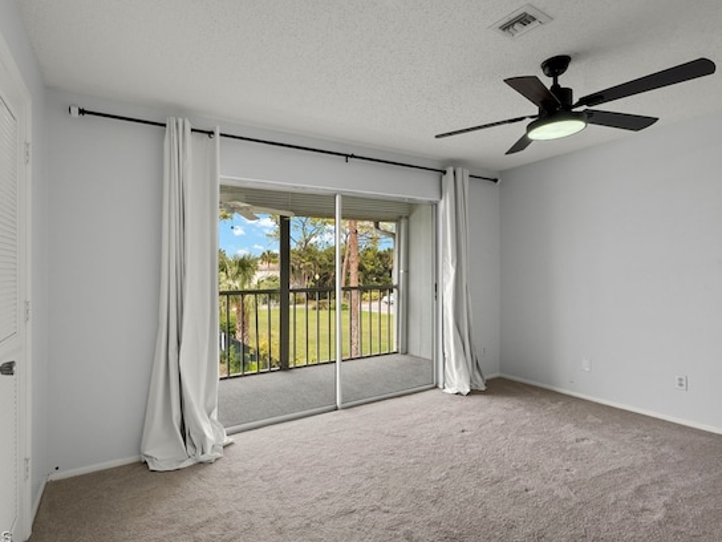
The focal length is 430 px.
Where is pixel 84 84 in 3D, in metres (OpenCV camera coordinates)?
(-1.78, -1.20, 2.69)

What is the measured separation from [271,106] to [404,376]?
3.04 meters

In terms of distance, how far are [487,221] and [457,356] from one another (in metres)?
1.69

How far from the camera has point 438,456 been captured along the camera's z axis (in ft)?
10.2

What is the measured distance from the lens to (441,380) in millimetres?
4818

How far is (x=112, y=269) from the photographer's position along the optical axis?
293 centimetres

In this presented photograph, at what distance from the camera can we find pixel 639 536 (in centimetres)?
221

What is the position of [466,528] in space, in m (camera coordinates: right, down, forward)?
(0.54, 1.33, 2.26)

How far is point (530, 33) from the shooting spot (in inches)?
87.9

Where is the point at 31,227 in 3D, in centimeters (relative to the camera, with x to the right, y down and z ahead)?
(-175, -23, 222)

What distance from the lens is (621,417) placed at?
390 cm

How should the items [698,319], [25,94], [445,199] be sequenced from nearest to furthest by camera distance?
[25,94], [698,319], [445,199]

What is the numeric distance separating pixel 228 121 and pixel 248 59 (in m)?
1.04

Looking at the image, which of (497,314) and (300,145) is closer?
(300,145)

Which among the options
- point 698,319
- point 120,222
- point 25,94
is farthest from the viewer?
point 698,319

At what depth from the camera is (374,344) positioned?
14.9 feet

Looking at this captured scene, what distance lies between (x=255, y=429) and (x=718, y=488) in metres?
3.17

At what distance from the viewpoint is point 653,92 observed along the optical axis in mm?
3034

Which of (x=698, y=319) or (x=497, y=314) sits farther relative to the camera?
(x=497, y=314)

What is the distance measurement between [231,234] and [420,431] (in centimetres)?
226

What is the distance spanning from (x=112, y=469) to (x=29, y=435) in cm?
86

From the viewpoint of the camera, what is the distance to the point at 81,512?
2.33 meters

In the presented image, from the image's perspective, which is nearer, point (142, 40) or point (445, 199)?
point (142, 40)
